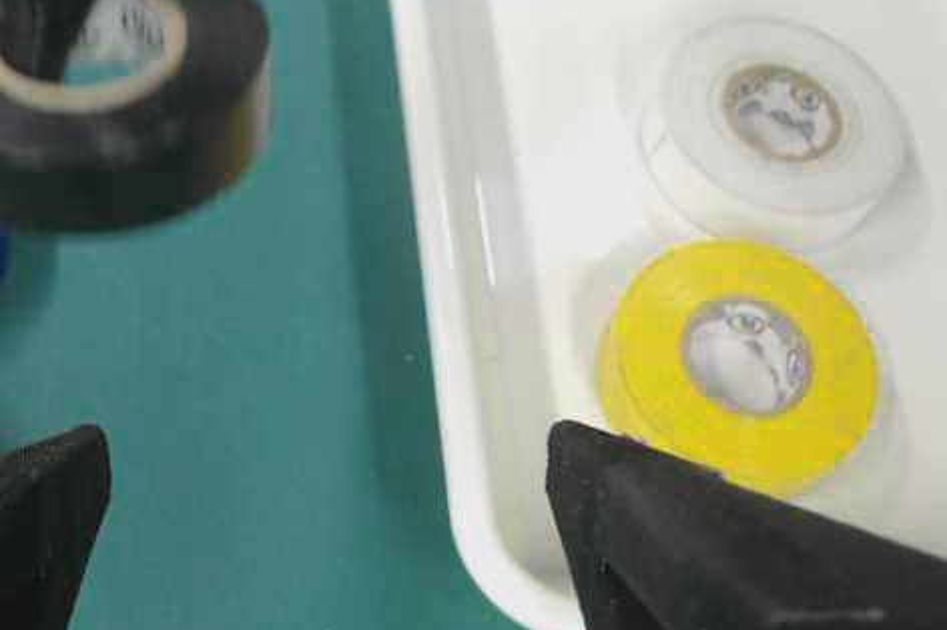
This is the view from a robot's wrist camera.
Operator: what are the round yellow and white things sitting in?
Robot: in a white tray
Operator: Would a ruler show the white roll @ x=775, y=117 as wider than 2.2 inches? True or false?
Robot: True.
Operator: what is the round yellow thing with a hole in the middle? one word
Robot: tape
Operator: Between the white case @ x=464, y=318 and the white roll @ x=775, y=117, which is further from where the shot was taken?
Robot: The white roll.
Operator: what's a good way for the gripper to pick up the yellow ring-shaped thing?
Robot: grip it gently across its outer sides and lift it straight up.
